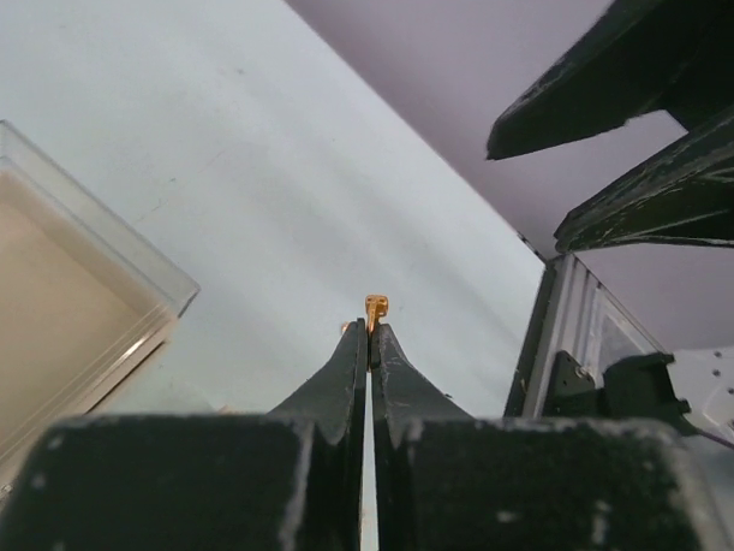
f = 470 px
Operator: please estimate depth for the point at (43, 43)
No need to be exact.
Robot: 40 cm.
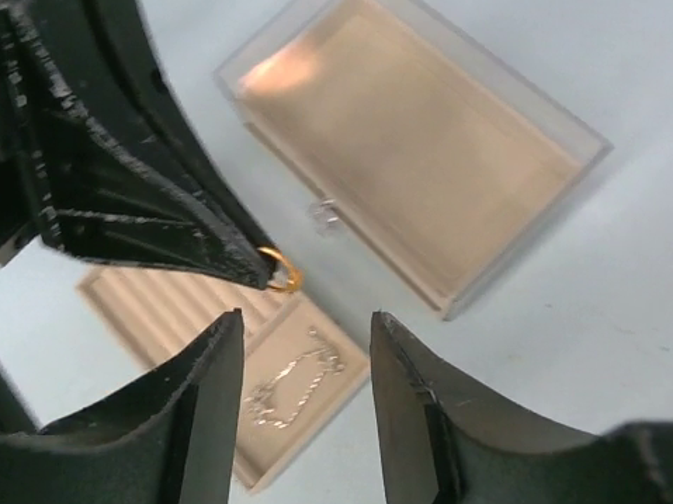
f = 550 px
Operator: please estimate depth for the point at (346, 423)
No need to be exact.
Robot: 42 cm.
